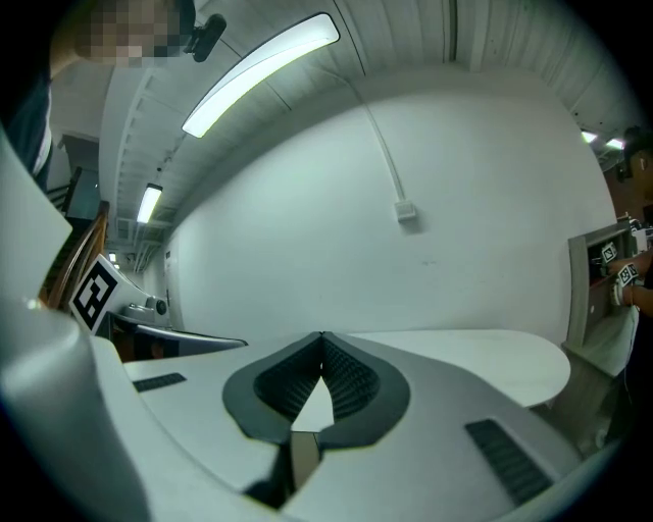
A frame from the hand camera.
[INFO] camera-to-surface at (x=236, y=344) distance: 5.3 inches
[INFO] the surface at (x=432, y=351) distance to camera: 18.5 inches
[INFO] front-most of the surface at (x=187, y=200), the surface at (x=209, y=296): The surface at (x=209, y=296)
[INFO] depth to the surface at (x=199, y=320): 60.6 inches
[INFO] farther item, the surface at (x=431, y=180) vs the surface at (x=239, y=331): The surface at (x=239, y=331)
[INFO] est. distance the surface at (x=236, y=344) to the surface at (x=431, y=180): 38.4 inches
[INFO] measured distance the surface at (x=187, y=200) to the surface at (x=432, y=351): 126.9 inches
